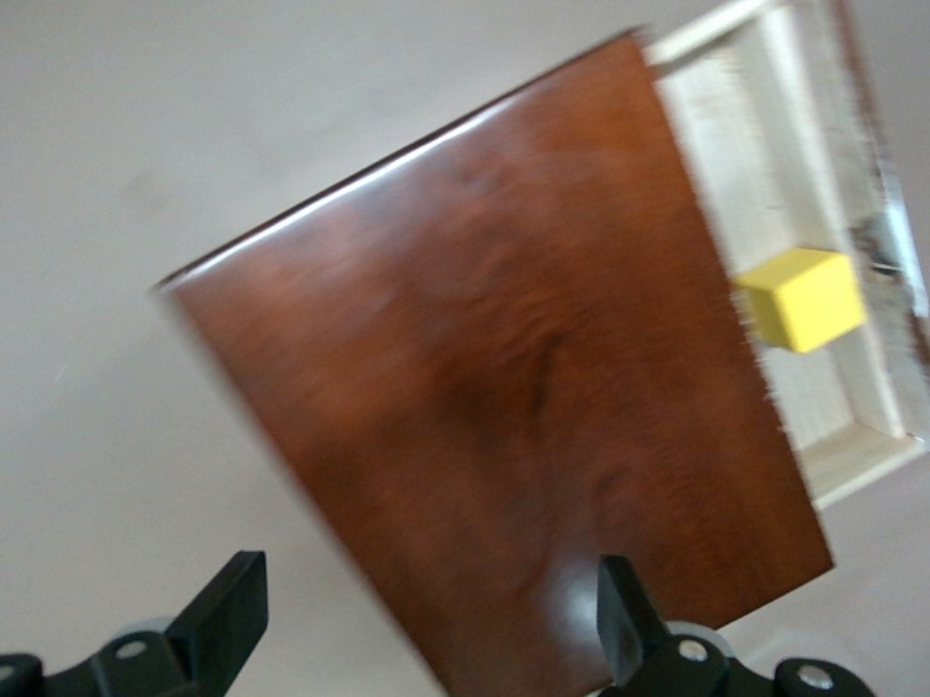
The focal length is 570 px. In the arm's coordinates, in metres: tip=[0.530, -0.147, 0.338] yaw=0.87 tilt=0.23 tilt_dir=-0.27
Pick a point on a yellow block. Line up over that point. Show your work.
Yellow block: pixel (805, 298)
Going straight down, the gripper lands at: (423, 400)
Error right in the picture ~ 0.238 m
Error up in the picture ~ 0.036 m
Picture right, in the arm's axes = (cos(yaw), sin(yaw)) = (cos(0.87), sin(0.87)) = (0.645, 0.764)
Picture up, in the arm's axes = (-sin(yaw), cos(yaw)) = (-0.764, 0.645)
Move = error right * picture right + error up * picture up = 0.238 * (0.645, 0.764) + 0.036 * (-0.764, 0.645) = (0.126, 0.205) m
New position = tip + move = (0.530, -0.147) + (0.126, 0.205) = (0.656, 0.058) m
Distance to move = sqrt(0.126**2 + 0.205**2) = 0.241 m
Already lined up (within 0.02 m)? 0.241 >= 0.02, so no
